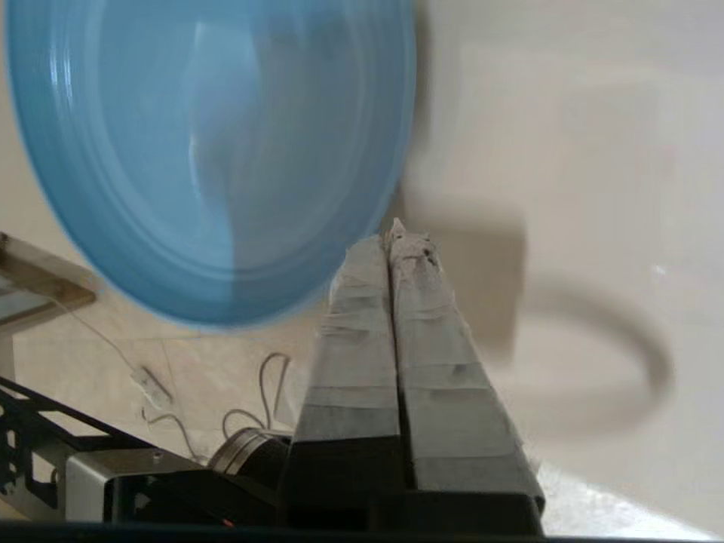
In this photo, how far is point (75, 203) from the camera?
0.729 ft

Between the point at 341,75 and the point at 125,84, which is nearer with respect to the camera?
the point at 341,75

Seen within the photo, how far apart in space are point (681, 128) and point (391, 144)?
85mm

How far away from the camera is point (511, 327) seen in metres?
0.175

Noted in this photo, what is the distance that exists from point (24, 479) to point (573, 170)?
0.581 metres

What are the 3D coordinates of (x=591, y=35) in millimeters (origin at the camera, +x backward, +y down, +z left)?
(-144, -69, -67)

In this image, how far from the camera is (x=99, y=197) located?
22.4 cm

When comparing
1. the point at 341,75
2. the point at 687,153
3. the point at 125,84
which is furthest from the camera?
the point at 125,84

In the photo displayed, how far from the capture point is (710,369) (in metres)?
0.153

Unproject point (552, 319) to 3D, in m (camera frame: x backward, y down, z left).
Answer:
(-0.169, 0.016, -0.065)

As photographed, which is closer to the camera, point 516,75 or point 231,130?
point 516,75

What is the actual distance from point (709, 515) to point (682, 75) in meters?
0.141

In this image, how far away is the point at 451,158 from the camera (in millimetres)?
169

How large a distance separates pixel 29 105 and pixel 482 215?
0.201 m

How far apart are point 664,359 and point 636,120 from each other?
0.076 m

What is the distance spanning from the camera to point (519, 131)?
0.158 meters

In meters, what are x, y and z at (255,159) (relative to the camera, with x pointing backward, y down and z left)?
(-0.198, -0.046, 0.044)

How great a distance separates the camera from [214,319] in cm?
20.5

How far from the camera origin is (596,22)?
14.2 cm

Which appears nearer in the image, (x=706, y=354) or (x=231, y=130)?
(x=706, y=354)

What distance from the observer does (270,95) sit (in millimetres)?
189

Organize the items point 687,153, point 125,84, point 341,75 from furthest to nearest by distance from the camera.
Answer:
point 125,84 > point 341,75 > point 687,153
